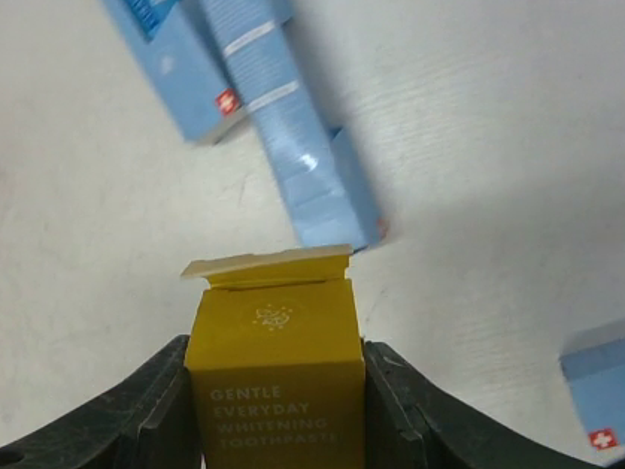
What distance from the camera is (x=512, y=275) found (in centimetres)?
30.1

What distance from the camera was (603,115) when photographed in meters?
0.280

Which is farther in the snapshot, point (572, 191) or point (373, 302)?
point (373, 302)

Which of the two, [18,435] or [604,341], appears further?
[18,435]

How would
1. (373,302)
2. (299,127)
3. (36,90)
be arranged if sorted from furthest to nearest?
(36,90) > (373,302) > (299,127)

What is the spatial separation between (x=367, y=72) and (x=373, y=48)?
0.012 metres

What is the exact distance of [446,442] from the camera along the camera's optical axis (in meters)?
0.078

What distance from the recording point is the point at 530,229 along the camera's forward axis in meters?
0.296

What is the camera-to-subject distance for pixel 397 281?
1.047 ft

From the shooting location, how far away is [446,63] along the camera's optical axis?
297mm

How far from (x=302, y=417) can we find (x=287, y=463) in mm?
14

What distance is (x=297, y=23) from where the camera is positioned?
0.316 metres

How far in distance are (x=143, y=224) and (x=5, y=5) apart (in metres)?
0.167

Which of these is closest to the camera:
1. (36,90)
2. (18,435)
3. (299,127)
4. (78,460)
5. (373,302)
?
(78,460)

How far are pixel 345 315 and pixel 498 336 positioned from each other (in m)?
0.201

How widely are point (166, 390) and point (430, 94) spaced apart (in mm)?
238

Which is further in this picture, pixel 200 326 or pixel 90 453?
pixel 200 326

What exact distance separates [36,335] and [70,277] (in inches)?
2.20

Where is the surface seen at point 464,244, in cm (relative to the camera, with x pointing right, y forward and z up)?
(7.8, 30.6, -0.5)

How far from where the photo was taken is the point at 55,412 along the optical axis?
40.5 centimetres

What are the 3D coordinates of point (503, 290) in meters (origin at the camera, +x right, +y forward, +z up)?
(0.097, 0.303, -0.029)

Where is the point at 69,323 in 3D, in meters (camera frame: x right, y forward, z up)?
(-0.166, 0.390, -0.060)

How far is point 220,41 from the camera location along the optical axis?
289 millimetres
